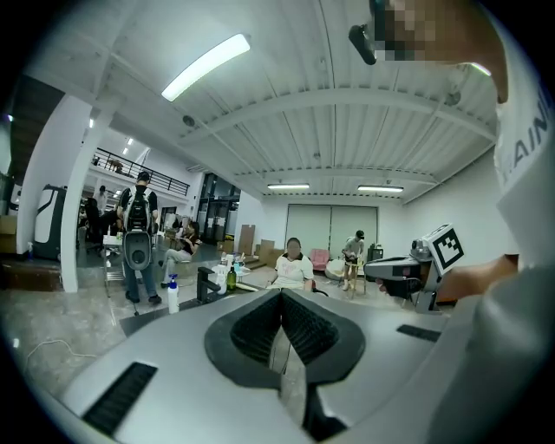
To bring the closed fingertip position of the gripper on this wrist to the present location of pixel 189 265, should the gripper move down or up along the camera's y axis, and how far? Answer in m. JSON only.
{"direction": "down", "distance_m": 0.881}

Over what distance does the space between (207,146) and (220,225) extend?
3667mm

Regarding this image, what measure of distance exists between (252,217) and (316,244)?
110.58 inches

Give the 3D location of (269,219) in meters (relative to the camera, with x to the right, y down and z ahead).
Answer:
(-0.414, -0.145, 5.208)

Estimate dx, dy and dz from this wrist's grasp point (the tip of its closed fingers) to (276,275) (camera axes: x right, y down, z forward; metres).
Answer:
(-0.053, 0.628, 1.541)

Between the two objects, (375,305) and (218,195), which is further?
(218,195)

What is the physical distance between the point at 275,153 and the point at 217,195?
157.99 inches

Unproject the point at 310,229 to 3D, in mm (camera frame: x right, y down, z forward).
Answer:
(1163, 220, 4798)

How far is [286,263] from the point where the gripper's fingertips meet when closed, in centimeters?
156.5

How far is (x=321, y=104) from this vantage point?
3.856ft

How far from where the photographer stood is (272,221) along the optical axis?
16.939 feet

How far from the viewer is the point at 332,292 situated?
8.912 ft

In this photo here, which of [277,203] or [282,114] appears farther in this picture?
[277,203]

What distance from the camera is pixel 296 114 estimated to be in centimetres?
156.7

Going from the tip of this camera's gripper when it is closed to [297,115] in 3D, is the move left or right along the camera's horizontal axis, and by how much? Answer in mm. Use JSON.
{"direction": "right", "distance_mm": 244}

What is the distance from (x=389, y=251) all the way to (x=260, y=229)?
4.905 meters

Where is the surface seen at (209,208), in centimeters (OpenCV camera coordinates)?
(-328.7, -70.1, 569.6)

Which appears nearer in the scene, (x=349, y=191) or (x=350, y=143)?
(x=350, y=143)

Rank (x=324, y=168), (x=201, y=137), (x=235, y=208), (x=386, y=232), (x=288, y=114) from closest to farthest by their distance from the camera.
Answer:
(x=288, y=114) → (x=201, y=137) → (x=324, y=168) → (x=386, y=232) → (x=235, y=208)

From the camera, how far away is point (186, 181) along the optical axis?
520.9 centimetres

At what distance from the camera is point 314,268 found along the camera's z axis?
417.3cm

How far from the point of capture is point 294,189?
4550 millimetres

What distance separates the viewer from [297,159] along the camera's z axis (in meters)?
2.751

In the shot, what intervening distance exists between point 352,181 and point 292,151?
203.3 cm

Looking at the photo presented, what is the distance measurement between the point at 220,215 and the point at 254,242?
196.2 cm

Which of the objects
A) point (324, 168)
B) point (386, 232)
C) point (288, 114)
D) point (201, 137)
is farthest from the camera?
point (386, 232)

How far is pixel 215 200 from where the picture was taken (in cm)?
565.8
